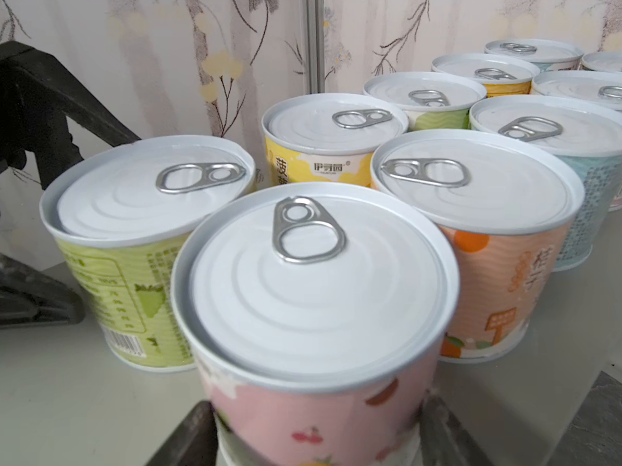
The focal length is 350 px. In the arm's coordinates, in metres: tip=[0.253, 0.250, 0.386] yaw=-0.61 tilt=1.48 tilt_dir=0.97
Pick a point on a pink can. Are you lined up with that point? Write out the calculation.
Pink can: at (315, 278)
Where the gripper would land if lowered vertically: (313, 421)
Offset right in the image ≈ 0.002 m
Offset up in the image ≈ 0.018 m
Image right, in the arm's axes = (cos(yaw), sin(yaw)) = (cos(-0.61), sin(-0.61)) = (0.820, -0.573)
Image up, in the arm's axes = (-sin(yaw), cos(yaw)) = (0.573, 0.820)
Move = offset right × image right + offset up × image up = 0.002 × (0.820, -0.573) + 0.018 × (0.573, 0.820) = (0.012, 0.014) m
New position = tip + move = (0.253, 0.250) + (0.012, 0.014) = (0.265, 0.264) m
Length of the move = √(0.012² + 0.014²) = 0.018 m
Lined up (within 0.02 m)? 0.018 < 0.02, so yes
